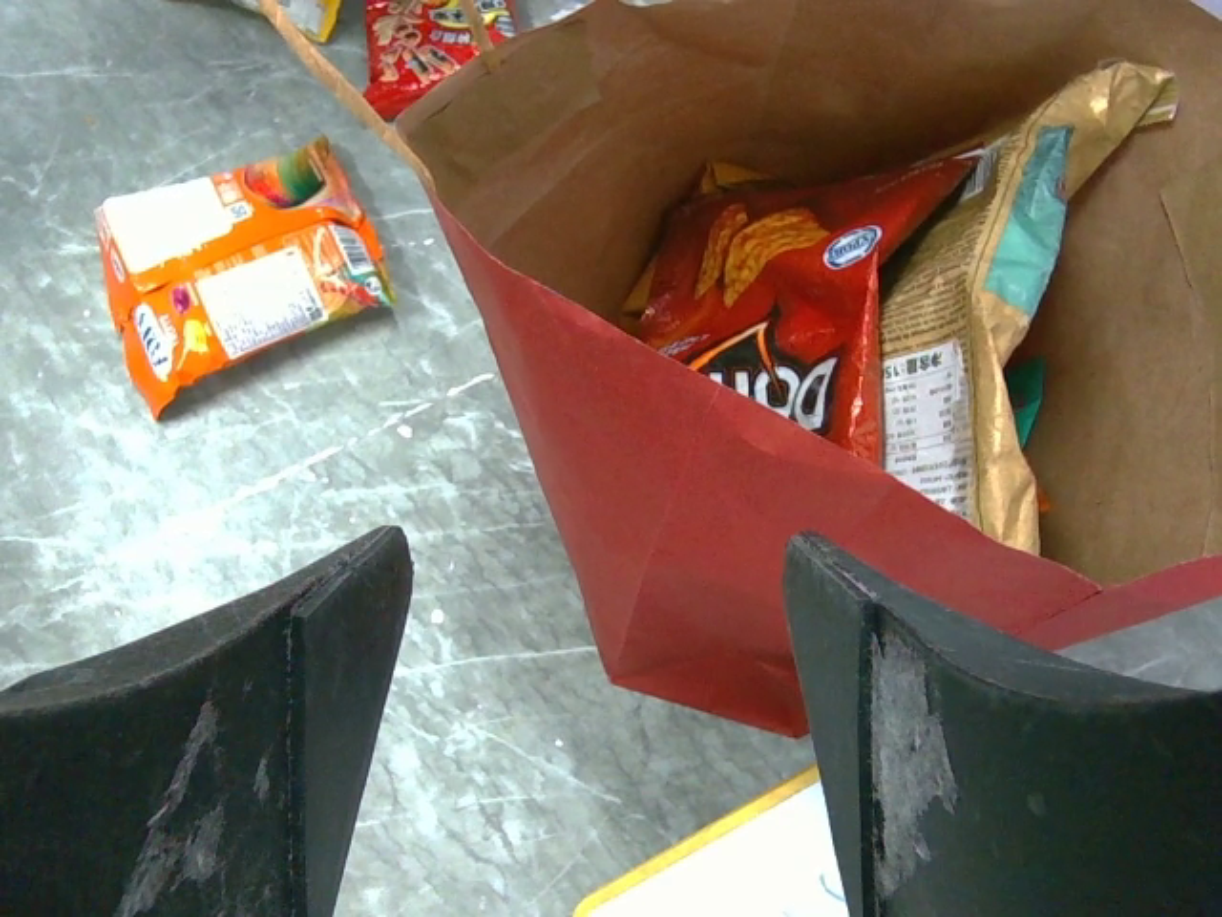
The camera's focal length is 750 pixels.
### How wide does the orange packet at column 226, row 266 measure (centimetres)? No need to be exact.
Around 16 centimetres across.

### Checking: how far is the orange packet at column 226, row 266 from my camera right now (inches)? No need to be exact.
Looks like 17 inches.

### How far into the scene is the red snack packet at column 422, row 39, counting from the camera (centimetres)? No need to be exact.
Roughly 51 centimetres.

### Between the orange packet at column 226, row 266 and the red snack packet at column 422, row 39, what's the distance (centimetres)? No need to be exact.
Somewhere around 21 centimetres.

